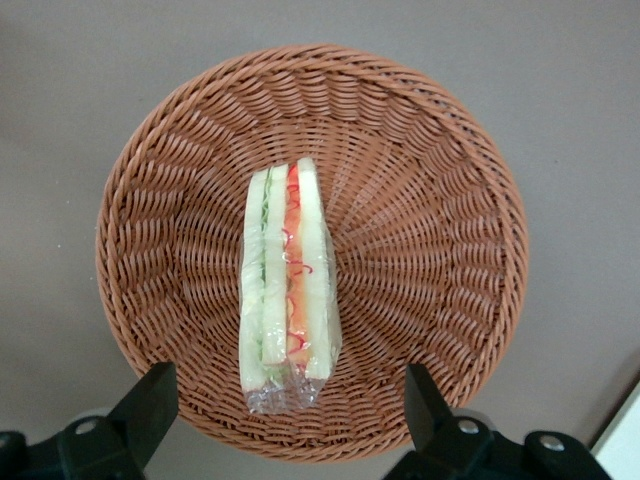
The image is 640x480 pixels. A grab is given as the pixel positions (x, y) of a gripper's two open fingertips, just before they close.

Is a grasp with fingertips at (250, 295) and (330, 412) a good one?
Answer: No

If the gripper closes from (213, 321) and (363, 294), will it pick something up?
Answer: Yes

